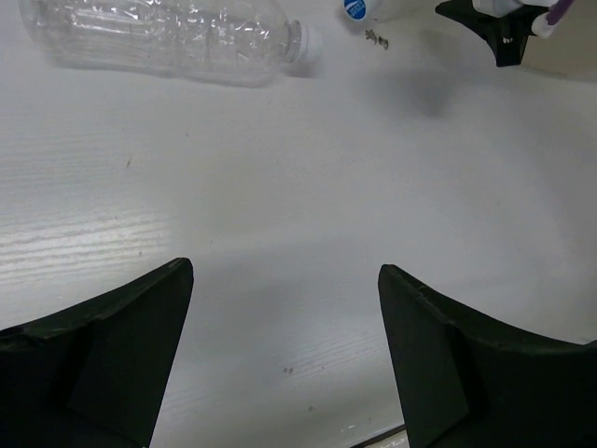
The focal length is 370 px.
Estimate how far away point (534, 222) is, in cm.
44.7
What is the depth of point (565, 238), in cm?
46.6
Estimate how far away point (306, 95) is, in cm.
34.2
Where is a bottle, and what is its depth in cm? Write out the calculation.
Position in the image: (220, 41)
Edges: (36, 42), (321, 42)
Apparent size = 321 − 36 = 285 px
True size ≈ 21.3 cm
Depth = focal length × true size / apparent size = 370 × 21.3 / 285 = 27.7 cm
